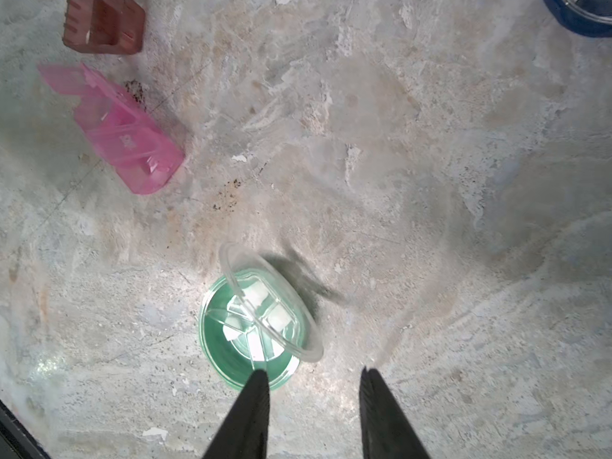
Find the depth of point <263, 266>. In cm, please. 20.9 cm
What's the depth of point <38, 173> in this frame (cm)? 26.9 cm
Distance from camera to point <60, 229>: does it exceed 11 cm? yes
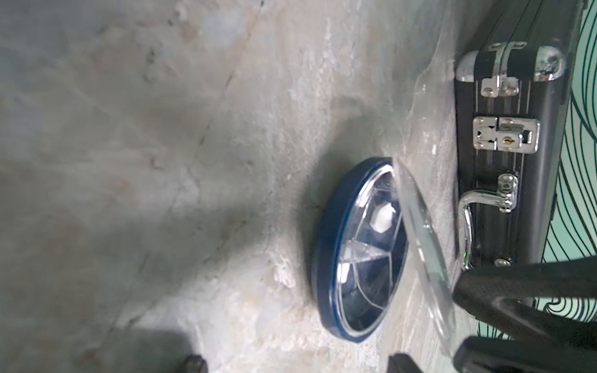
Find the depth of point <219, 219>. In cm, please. 9.9 cm
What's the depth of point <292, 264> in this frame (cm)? 13.0 cm
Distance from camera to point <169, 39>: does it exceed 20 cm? no
